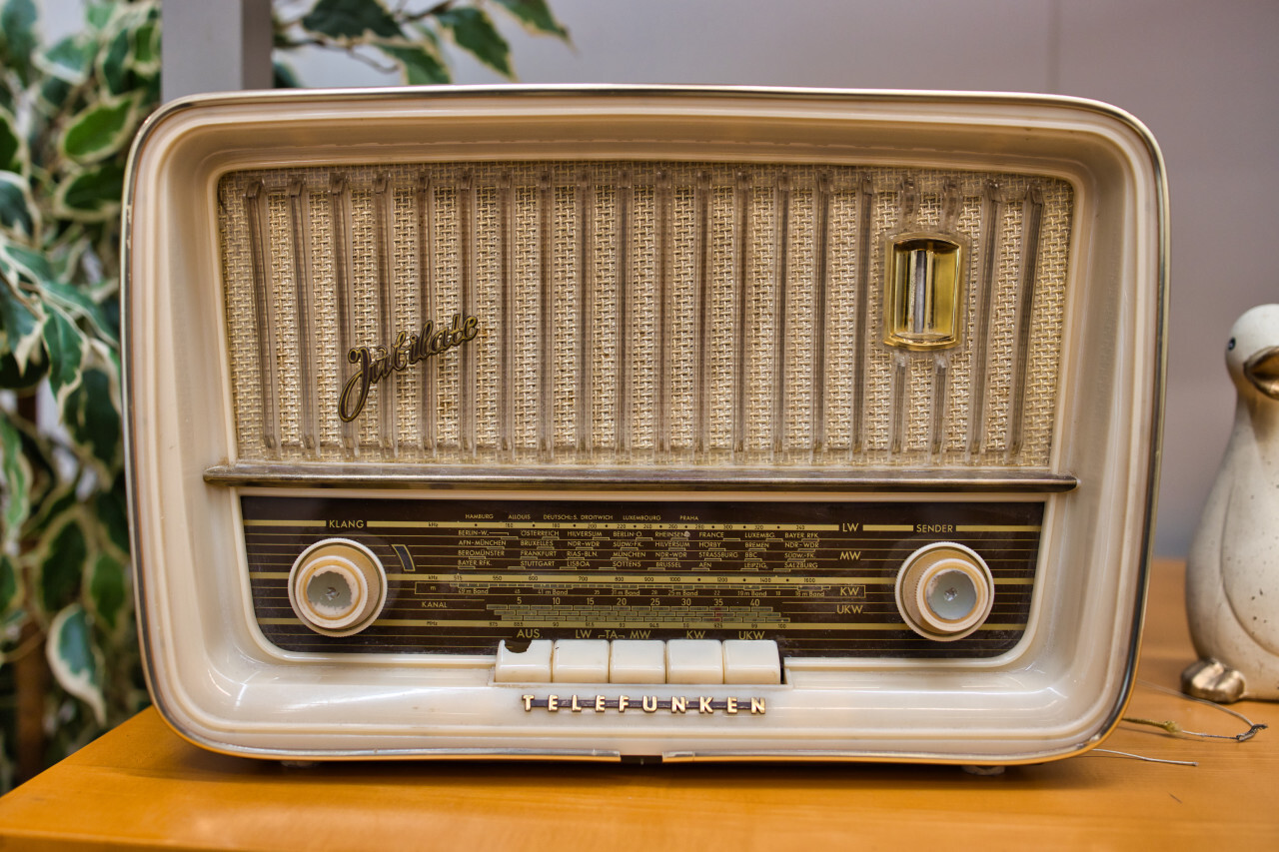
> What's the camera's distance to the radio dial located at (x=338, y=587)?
About 35.1 centimetres.
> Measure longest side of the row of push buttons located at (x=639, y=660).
About 10.8 centimetres.
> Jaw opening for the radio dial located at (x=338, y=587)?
About 3.7 centimetres.
